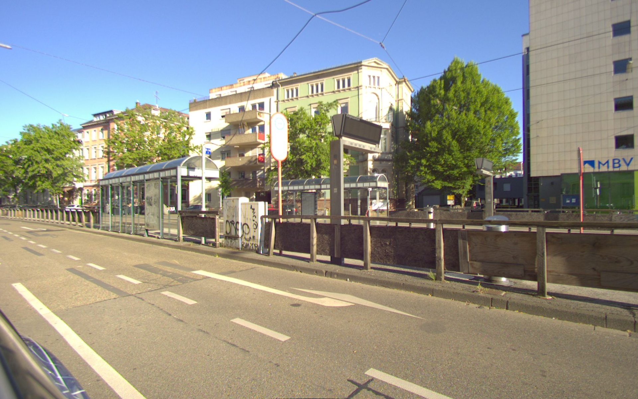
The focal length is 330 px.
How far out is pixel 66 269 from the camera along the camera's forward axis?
7.52m

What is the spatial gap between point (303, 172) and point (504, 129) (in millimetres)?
21475

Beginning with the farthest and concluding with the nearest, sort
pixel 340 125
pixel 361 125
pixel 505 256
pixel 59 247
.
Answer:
pixel 59 247 → pixel 361 125 → pixel 340 125 → pixel 505 256

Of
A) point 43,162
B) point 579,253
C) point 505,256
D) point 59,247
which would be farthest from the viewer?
point 43,162

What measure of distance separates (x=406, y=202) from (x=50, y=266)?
37244 mm

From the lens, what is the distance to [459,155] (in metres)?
28.5

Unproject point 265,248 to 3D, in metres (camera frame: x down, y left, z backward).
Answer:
(1.25, 1.26, -8.59)

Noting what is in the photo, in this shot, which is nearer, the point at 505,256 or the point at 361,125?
the point at 505,256

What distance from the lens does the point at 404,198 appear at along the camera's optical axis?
40017 mm

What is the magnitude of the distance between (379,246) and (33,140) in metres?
65.7

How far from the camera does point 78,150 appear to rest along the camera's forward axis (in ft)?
188

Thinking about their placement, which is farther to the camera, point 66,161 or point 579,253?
point 66,161

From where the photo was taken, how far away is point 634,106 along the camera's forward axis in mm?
28837

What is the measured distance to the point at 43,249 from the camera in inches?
435

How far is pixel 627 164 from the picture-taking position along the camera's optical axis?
1143 inches

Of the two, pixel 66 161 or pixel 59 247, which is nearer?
pixel 59 247

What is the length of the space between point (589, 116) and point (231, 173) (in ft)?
128

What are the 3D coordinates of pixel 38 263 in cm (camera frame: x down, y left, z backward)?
(160, 694, -833)

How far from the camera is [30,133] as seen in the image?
53.1 meters

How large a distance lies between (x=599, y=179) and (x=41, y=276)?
35169 millimetres

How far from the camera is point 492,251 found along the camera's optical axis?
198 inches

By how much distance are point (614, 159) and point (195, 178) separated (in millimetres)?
31766

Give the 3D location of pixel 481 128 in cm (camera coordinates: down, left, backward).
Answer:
(-561, -1387, -2746)
